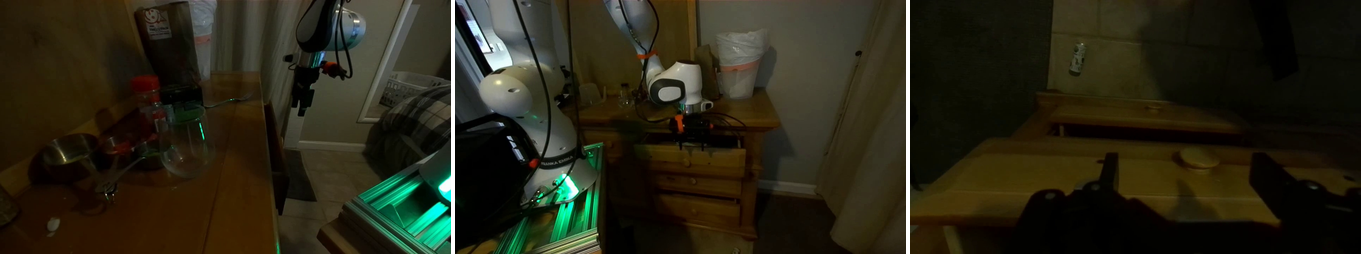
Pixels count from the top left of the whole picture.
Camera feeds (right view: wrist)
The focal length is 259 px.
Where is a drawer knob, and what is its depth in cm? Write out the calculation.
Pixel: (1199, 157)
Edge pixels: (1178, 153), (1214, 166)
Size in pixels = √((1214 − 1178)² + (166 − 153)²) = 38 px
Physical size ≈ 4.0 cm
Distance = focal length × physical size ÷ size in pixels = 259 × 4.0 ÷ 38 = 27.3 cm
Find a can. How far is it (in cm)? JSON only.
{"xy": [1077, 58], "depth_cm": 83.1}
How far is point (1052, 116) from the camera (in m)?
0.629
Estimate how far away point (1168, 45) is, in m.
0.833
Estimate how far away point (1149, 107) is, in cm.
72.0
